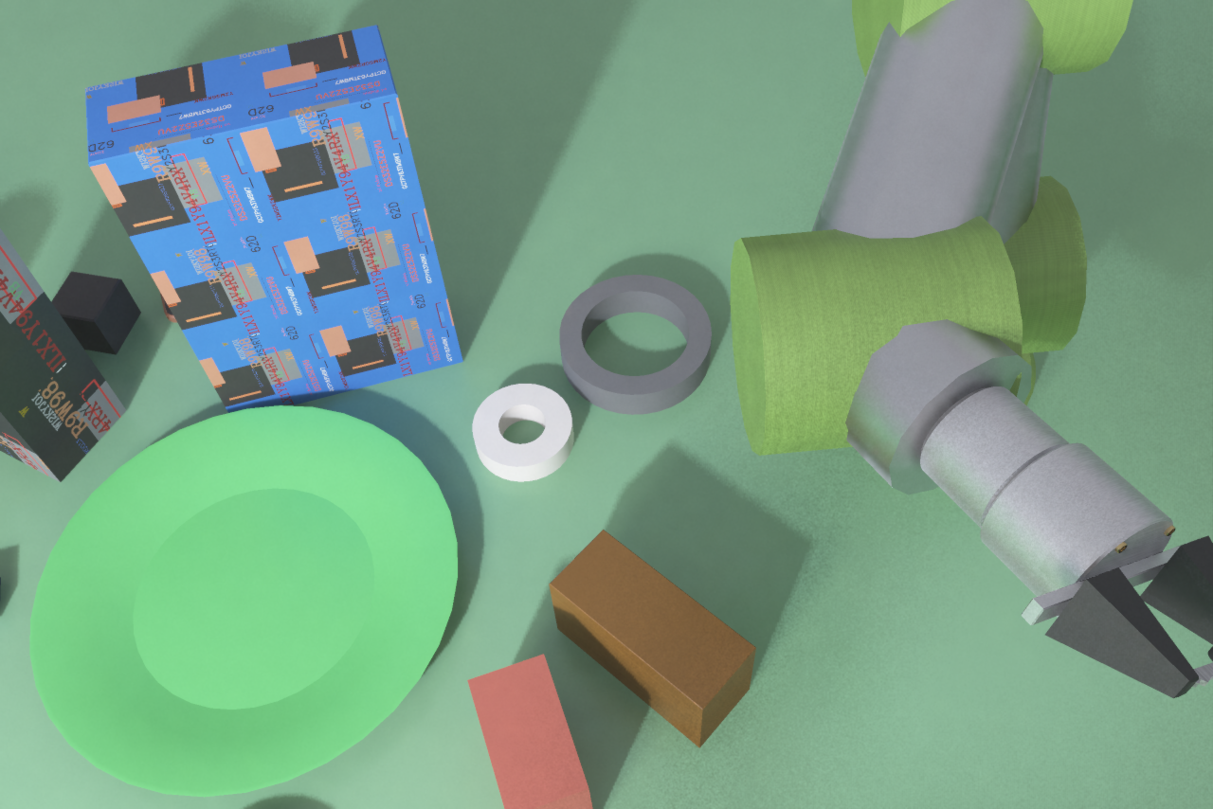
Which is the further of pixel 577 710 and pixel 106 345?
pixel 106 345

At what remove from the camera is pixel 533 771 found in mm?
585

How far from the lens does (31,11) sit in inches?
42.65

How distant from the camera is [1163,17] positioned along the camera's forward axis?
1.007 meters

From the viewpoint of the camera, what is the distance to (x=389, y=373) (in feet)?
2.656

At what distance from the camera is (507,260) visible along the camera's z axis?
878mm

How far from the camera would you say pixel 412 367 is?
2.661 feet

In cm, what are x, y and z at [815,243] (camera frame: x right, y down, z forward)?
(9.7, -7.5, 53.0)

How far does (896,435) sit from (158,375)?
56.2cm

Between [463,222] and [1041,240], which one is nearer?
[1041,240]

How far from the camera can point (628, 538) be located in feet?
2.417

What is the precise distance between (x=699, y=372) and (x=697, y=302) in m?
0.056

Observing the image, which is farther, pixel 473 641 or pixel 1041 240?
pixel 473 641

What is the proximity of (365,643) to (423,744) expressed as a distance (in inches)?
2.86

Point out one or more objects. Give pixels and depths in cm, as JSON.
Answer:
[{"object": "box", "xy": [280, 217], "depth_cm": 66.7}]

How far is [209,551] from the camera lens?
0.740m

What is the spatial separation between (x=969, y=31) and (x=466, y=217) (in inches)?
17.92

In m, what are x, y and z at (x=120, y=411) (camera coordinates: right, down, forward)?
(-0.344, 0.005, 0.806)
